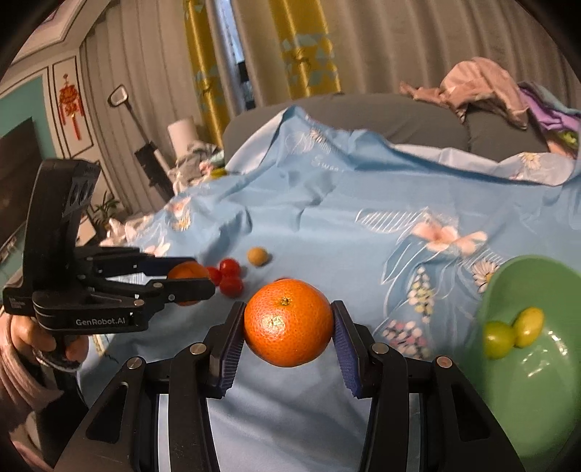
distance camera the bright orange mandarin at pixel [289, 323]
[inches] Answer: 4 in or so.
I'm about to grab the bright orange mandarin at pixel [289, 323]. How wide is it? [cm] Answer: Roughly 4 cm.
